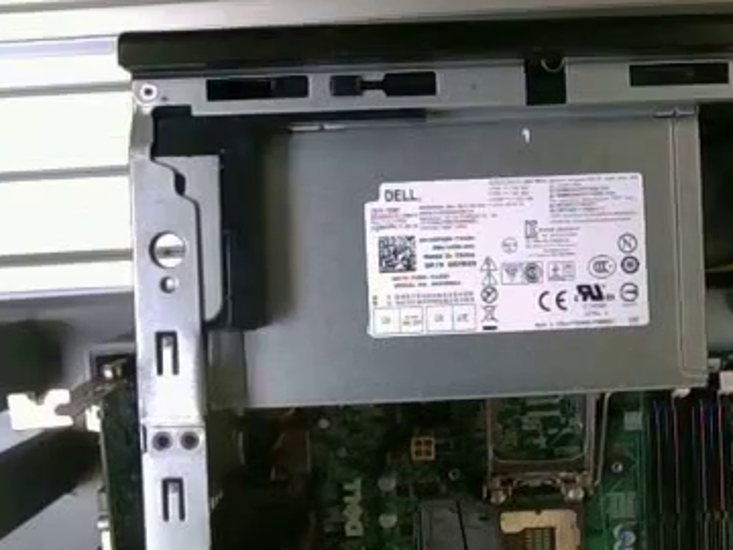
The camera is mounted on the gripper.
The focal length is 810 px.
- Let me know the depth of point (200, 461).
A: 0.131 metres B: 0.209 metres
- B
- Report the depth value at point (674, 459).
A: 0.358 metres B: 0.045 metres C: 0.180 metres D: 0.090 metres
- A
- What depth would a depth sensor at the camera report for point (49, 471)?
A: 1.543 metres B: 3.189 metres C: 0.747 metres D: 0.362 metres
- D
